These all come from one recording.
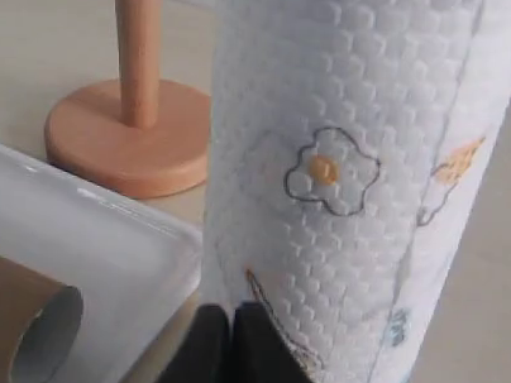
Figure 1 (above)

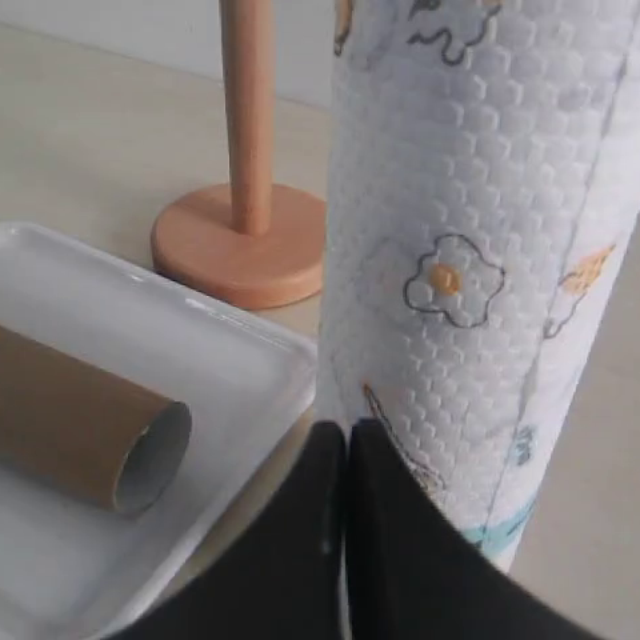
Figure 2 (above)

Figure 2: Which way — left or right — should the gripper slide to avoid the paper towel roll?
left
